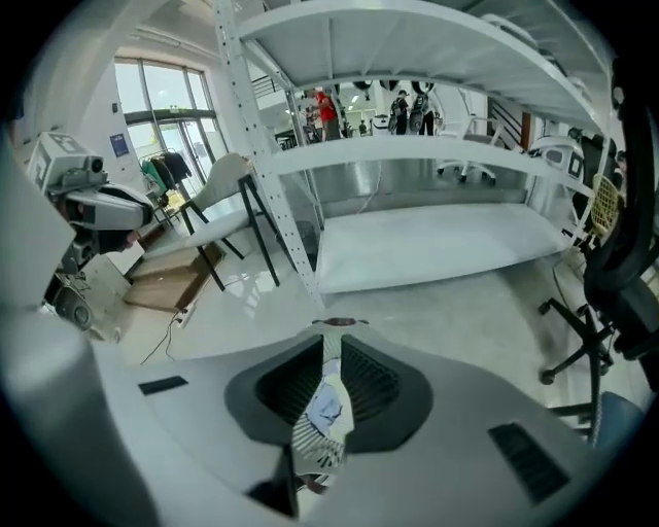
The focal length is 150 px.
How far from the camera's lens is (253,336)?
710 millimetres

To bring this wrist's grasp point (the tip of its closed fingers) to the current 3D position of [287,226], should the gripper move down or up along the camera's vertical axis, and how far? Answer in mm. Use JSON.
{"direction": "up", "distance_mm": 152}

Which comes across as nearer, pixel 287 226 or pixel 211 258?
pixel 287 226

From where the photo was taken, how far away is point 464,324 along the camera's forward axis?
1.760 feet

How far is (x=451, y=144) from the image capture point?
0.28 metres

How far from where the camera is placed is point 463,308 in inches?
23.30

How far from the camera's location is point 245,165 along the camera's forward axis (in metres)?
0.81

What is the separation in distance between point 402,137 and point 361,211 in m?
0.77

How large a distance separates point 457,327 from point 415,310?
8.27 inches

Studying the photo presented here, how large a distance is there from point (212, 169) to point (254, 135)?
2.920ft

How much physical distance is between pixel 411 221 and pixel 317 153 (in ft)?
2.46

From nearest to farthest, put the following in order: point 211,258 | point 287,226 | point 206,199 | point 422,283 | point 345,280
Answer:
point 287,226, point 345,280, point 422,283, point 206,199, point 211,258

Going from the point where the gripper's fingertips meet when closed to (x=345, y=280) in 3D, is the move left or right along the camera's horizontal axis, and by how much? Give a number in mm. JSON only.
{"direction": "right", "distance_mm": 72}

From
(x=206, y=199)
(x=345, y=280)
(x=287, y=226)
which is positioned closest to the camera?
(x=287, y=226)

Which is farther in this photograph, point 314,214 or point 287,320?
point 314,214

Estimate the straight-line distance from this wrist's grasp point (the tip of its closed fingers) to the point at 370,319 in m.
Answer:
0.64

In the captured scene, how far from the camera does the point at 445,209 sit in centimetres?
90.6

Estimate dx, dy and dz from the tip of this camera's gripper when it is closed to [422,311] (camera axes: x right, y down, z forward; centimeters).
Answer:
(44.0, 18.6, 53.6)

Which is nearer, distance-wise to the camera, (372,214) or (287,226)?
(287,226)

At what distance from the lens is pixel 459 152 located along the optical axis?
0.925ft

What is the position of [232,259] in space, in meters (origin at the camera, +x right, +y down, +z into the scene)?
(-0.900, -0.001, 1.304)

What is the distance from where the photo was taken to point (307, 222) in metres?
0.98

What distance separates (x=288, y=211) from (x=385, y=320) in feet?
1.97

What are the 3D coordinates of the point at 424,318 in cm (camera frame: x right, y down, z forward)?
(43.0, 26.5, 61.5)

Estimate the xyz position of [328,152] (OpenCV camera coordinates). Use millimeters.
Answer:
(-1, -246, 316)

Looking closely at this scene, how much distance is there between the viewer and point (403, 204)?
1.00 meters

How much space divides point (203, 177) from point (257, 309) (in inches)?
197.70
